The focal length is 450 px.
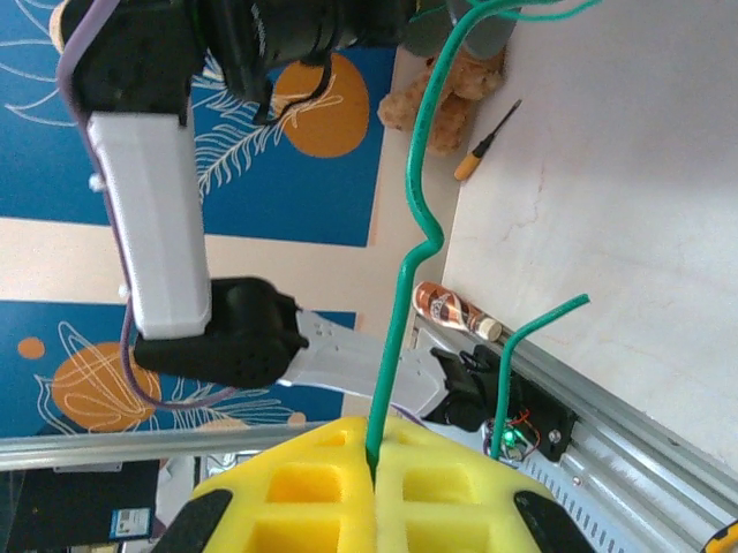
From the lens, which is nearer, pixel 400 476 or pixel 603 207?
pixel 400 476

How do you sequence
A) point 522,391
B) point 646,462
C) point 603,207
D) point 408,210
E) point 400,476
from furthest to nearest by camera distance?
point 408,210 > point 522,391 > point 603,207 > point 646,462 > point 400,476

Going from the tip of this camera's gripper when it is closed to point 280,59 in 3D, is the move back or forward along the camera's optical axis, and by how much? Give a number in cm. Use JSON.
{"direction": "forward", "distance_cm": 17.9}

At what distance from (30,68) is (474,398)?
0.713 m

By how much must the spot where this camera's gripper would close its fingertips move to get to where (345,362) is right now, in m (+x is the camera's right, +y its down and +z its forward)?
(-0.023, 0.052, 0.358)

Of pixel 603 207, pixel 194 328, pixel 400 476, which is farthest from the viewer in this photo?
pixel 603 207

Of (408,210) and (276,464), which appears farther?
(408,210)

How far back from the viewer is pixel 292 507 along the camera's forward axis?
6.0 centimetres

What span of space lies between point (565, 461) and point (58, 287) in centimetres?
74.0

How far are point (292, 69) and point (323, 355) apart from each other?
478mm

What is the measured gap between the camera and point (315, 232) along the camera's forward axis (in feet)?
2.549

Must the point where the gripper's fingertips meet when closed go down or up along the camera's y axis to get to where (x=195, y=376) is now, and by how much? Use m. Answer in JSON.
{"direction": "down", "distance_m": 0.052}

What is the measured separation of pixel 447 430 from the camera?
756 millimetres

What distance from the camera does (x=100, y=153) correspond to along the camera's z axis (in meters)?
0.273

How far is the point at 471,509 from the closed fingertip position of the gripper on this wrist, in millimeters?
37

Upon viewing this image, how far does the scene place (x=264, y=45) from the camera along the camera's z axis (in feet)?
0.849

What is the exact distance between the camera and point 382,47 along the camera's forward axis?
331 millimetres

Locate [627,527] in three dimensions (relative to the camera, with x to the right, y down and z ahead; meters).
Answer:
(0.255, 0.245, 0.438)

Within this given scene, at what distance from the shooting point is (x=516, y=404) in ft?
1.896

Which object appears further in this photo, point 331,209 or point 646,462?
point 331,209

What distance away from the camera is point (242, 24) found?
25.1cm

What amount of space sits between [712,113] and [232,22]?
400 mm

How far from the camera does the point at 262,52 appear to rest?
261mm

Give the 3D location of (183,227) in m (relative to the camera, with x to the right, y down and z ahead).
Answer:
(-0.129, -0.035, 0.320)

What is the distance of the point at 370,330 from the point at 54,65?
633 millimetres

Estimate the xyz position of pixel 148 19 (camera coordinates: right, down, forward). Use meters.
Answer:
(-0.114, -0.134, 0.234)

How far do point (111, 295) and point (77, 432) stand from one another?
0.807ft
